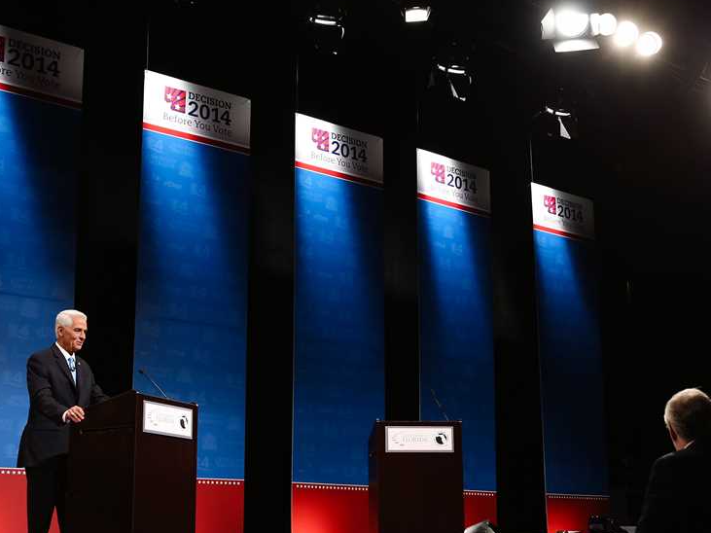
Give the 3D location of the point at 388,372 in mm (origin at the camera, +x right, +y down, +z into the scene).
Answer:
(250, 797, 7411)

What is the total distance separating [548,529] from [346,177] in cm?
317

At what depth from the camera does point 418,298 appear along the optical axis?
7524 millimetres

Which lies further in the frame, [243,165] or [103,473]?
[243,165]

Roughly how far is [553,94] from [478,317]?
5.95ft

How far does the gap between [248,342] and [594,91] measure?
328 centimetres

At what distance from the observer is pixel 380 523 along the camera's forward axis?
506 cm

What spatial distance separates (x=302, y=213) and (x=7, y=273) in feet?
7.04

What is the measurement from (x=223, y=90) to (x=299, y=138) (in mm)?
627

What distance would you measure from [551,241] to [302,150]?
252cm

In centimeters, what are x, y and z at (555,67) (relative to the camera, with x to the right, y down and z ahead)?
(144, -142, 708)

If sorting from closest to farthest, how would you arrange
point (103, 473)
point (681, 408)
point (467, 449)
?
point (681, 408)
point (103, 473)
point (467, 449)

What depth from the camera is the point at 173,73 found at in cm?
674

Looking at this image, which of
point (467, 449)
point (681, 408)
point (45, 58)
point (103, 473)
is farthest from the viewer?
point (467, 449)

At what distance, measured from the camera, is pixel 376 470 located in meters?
5.14

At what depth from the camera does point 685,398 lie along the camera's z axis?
8.80 ft

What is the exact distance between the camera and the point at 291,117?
7.13 metres

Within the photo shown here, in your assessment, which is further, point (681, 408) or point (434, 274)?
point (434, 274)

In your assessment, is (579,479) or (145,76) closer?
(145,76)

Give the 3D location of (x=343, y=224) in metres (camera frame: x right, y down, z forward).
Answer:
(-0.08, -0.31, 7.19)

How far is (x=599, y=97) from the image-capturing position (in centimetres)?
765

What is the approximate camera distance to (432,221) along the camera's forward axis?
25.5ft

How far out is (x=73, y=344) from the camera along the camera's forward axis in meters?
4.67
